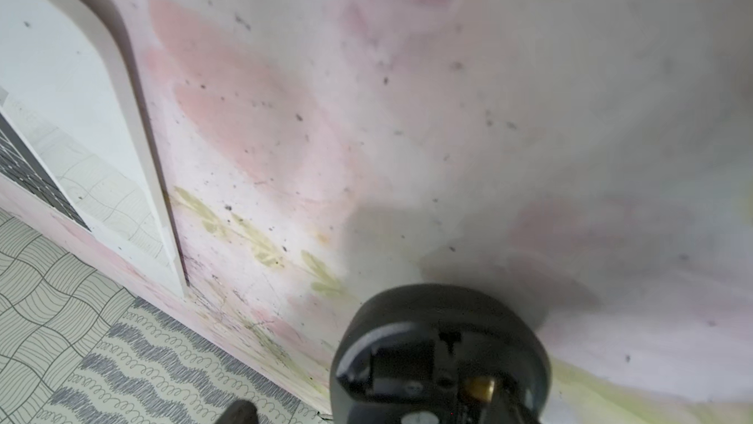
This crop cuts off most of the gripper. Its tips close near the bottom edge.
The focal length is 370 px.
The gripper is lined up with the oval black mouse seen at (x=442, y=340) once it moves 17 mm right and 17 mm up.
